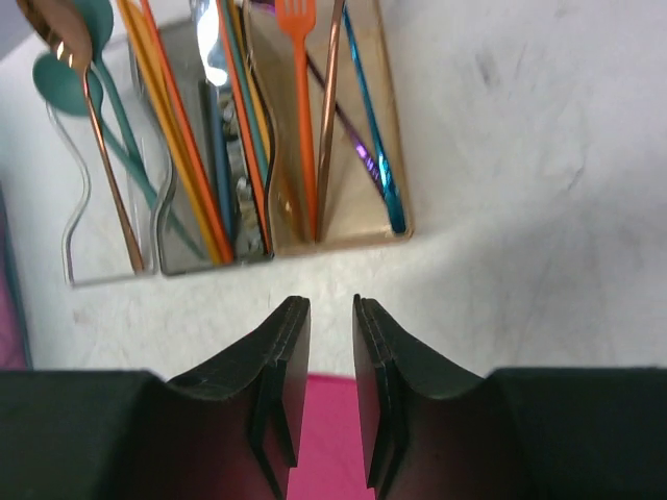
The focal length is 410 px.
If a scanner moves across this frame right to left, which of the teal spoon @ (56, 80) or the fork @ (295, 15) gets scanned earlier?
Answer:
the fork
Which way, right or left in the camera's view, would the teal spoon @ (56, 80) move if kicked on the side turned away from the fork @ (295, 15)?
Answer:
right
